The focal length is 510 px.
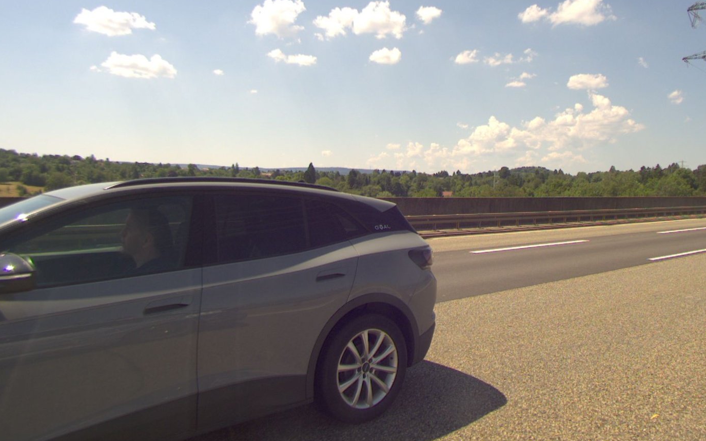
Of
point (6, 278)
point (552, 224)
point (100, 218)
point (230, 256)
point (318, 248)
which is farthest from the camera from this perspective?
point (552, 224)

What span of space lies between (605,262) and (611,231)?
1089 centimetres

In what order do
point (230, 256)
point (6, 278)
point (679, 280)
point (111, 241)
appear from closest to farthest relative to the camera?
point (6, 278)
point (111, 241)
point (230, 256)
point (679, 280)

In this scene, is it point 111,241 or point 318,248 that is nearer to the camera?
point 111,241

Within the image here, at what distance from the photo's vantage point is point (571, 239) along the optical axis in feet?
55.5

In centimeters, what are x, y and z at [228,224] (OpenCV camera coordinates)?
(-80, 2, 343)

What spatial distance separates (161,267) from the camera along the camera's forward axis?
14.0ft

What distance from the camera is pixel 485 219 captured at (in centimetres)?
2098

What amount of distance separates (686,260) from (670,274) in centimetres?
253

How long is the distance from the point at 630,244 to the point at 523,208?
9268 mm

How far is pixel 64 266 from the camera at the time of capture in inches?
101

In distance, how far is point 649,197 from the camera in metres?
32.0

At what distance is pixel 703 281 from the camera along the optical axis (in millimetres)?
8418

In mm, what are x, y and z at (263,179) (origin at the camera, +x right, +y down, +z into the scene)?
(-679, -310, 3993)

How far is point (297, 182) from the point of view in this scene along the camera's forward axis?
3.46 m

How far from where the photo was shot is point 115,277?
4056mm

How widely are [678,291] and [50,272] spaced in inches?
334

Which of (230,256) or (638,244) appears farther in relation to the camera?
(638,244)

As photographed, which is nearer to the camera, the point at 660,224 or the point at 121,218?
the point at 121,218

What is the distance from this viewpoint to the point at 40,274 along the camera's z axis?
252cm

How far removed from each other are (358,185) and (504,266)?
7.81 m

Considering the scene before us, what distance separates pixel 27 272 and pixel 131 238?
453mm

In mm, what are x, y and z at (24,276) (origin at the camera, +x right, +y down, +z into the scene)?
(-1480, 239, 2482)
